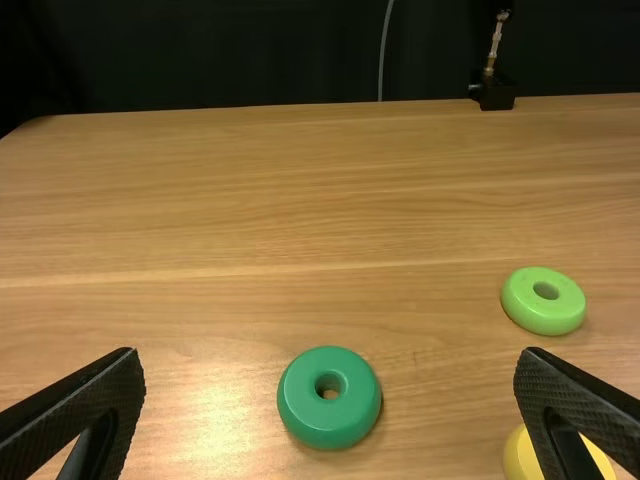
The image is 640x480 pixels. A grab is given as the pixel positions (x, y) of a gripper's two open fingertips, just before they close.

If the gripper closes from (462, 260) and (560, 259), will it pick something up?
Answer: No

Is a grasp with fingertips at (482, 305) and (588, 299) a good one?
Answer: Yes

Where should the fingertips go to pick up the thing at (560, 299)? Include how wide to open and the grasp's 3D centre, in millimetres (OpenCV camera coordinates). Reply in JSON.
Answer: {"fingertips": [[487, 283], [597, 333]], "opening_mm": 74, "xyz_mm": [151, 48, 272]}

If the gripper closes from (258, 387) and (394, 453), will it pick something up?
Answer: Yes

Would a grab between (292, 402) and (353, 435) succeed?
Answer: No

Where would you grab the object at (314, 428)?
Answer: [[260, 404], [396, 401]]

